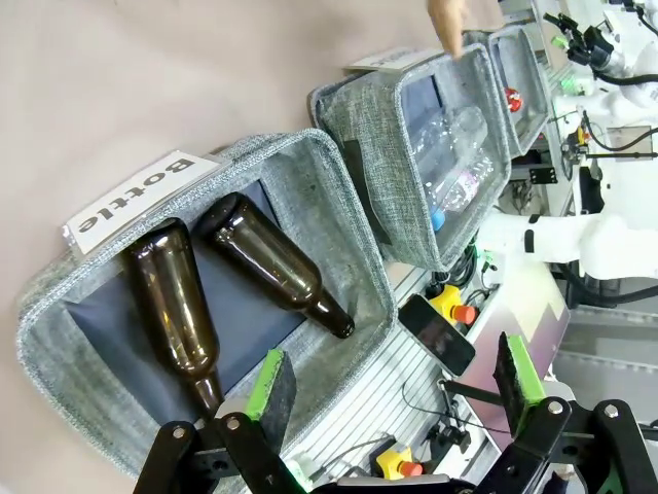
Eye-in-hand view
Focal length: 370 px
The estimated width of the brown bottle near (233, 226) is 0.047 m.
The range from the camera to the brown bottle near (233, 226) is 0.288 m.
